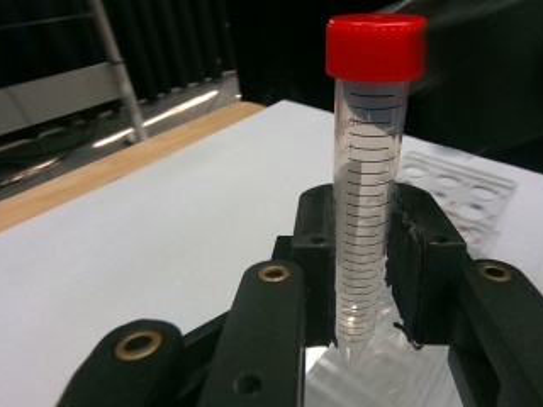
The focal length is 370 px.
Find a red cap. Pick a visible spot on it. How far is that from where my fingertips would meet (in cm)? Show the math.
Where the fingertips would meet: at (359, 228), depth ≈ 11.4 cm
Red cap: at (375, 41), depth ≈ 6.4 cm
Ahead = object depth - fingertip depth = 6.4 - 11.4 = -5.0 cm
Right of the fingertips ≈ -0.1 cm
Down from the fingertips ≈ -3.6 cm
Straight-line distance = √(ahead² + right² + down²) = √((-5.0)² + (-0.1)² + (-3.6)²) = 6.2 cm
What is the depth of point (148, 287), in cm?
26.9
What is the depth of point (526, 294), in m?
0.062
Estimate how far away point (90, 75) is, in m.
1.483
